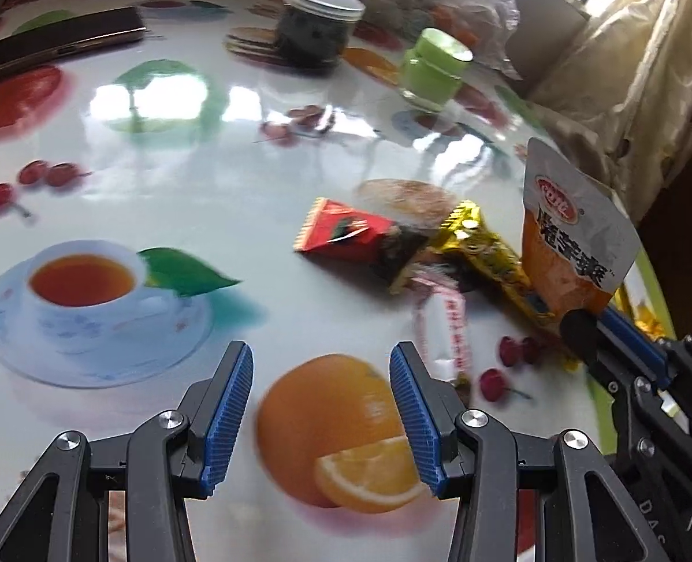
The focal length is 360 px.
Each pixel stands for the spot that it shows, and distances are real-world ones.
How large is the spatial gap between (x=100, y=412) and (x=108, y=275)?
0.191 ft

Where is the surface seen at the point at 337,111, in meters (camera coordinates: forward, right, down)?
(0.237, -0.005, -0.122)

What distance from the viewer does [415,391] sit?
0.093 m

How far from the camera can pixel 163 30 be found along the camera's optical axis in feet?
0.736

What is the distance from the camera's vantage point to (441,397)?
0.295 feet

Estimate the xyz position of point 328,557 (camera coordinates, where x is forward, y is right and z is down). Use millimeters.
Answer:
(108, -4, 109)

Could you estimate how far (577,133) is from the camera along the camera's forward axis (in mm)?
546

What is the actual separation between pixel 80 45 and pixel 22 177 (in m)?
0.145

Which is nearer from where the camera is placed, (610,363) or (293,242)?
(610,363)

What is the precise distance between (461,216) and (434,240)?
2.5 cm

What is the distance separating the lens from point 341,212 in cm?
18.2

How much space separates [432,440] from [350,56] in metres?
0.338

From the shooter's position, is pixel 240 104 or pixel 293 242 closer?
pixel 293 242

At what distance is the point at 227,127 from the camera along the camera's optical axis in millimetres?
190

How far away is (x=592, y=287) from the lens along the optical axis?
14.3 cm

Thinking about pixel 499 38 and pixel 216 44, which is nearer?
pixel 216 44

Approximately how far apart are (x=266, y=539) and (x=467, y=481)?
0.086 m

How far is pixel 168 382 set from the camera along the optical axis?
118mm

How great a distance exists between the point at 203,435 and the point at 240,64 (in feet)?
0.853

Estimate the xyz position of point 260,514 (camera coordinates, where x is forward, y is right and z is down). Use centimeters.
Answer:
(10.9, -3.0, 8.7)

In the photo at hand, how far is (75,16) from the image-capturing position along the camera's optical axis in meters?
0.201

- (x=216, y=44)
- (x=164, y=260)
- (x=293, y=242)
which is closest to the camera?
(x=164, y=260)

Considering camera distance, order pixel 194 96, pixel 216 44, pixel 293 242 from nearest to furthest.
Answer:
pixel 293 242 < pixel 194 96 < pixel 216 44
